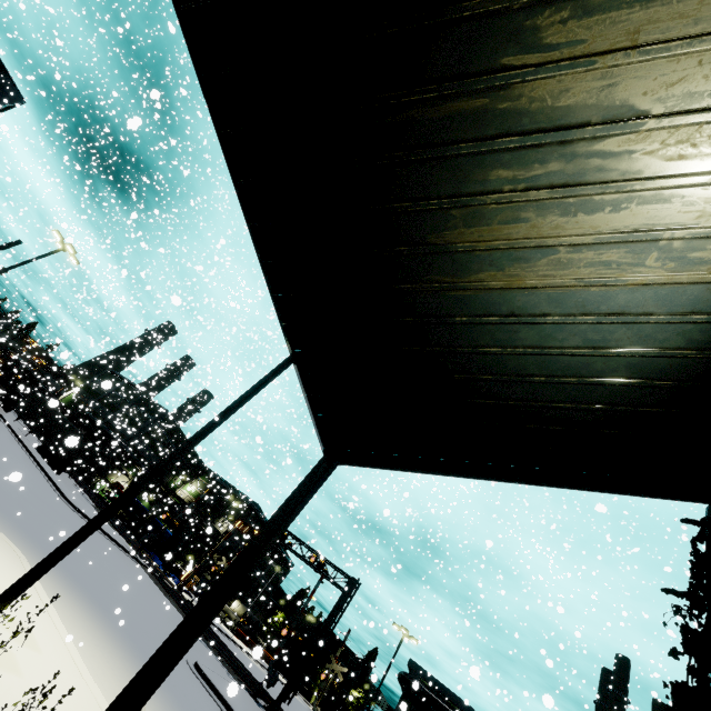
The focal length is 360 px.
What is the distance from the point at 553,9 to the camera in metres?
2.68

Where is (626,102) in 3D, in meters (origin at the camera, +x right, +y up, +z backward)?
(2.21, 2.07, -2.91)

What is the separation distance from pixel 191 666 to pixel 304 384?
60.8ft

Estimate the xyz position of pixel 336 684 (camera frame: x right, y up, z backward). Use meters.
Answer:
(-1.66, -28.14, -30.38)

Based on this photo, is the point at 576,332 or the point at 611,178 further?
the point at 576,332

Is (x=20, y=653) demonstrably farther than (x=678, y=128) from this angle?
Yes

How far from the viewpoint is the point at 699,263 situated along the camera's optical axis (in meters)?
3.52

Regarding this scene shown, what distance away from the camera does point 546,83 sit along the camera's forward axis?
9.66ft

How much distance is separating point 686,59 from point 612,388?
3.40 meters

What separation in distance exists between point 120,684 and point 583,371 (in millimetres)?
12734

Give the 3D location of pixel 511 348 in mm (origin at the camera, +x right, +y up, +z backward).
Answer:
(2015, 93, -4590)

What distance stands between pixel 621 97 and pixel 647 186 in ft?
2.66

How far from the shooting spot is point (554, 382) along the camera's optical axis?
477 cm

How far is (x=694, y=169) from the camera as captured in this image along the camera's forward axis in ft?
10.1

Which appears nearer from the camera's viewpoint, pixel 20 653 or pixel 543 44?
pixel 543 44

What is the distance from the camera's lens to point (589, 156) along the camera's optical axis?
3180 millimetres

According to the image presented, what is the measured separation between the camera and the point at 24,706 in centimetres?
471

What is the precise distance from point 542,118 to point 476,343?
248cm

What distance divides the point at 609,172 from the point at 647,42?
89 centimetres

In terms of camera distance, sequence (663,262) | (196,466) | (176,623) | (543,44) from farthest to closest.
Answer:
(196,466), (176,623), (663,262), (543,44)

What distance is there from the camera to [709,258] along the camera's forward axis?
11.4 feet

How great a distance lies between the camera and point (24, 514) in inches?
560

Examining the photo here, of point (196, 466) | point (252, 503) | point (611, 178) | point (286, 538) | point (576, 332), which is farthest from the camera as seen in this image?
point (196, 466)
